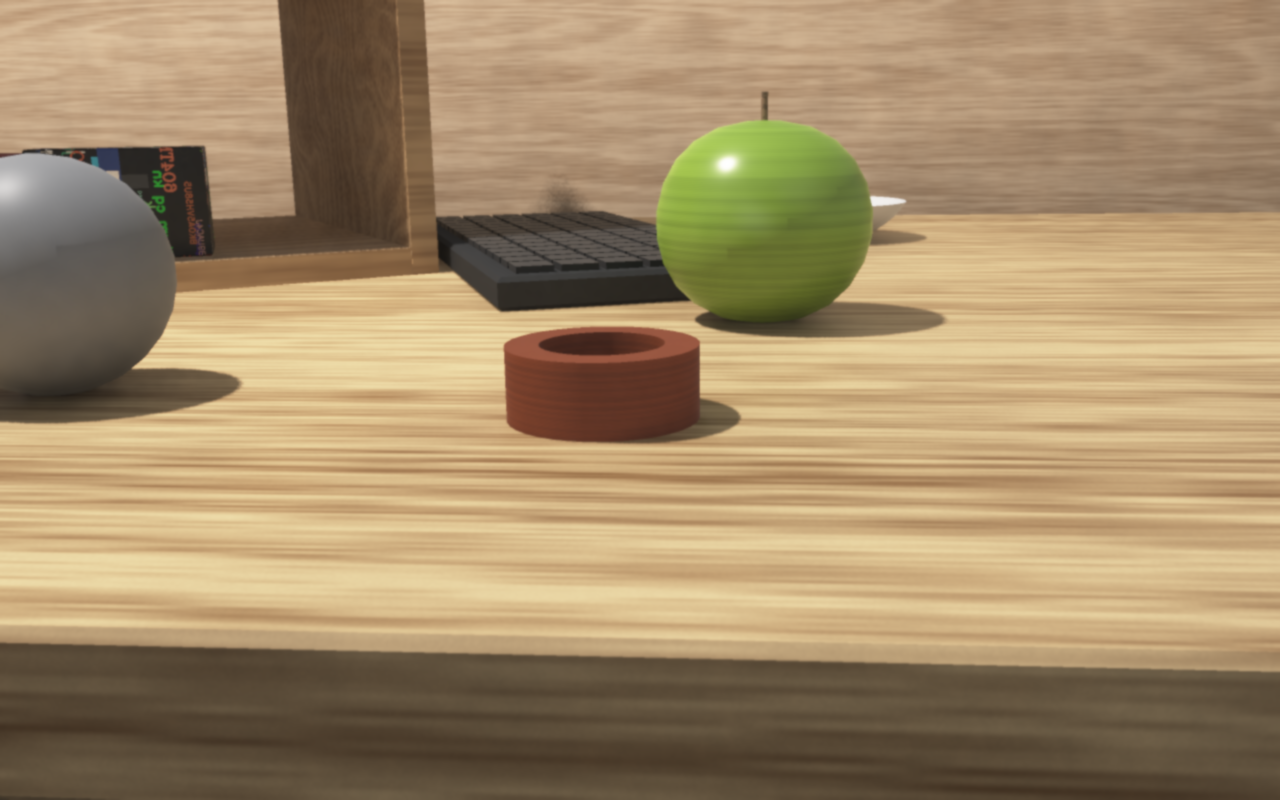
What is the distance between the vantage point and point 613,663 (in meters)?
0.17

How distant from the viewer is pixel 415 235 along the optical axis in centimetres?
57.5

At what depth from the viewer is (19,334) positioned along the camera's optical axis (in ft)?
0.96

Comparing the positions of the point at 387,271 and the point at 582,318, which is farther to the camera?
the point at 387,271

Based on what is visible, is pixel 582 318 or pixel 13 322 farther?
pixel 582 318

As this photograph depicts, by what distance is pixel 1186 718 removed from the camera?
16.1 centimetres

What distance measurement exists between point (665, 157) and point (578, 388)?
806 millimetres

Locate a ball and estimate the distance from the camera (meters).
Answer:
[77, 276], 0.295 meters

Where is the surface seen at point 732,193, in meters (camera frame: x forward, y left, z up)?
(0.387, -0.031, 0.070)

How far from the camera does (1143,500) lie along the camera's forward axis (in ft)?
0.73

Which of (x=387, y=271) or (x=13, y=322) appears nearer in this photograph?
(x=13, y=322)

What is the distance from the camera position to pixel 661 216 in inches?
16.24

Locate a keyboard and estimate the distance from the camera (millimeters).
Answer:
(557, 259), 489 millimeters

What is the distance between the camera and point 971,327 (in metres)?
0.41

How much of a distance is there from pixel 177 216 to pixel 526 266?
19.1 centimetres

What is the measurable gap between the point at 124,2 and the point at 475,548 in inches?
40.51

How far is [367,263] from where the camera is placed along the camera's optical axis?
0.57m

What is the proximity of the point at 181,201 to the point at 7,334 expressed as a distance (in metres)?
0.27

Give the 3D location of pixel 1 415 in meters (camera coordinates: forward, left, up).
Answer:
(0.303, 0.169, -0.004)
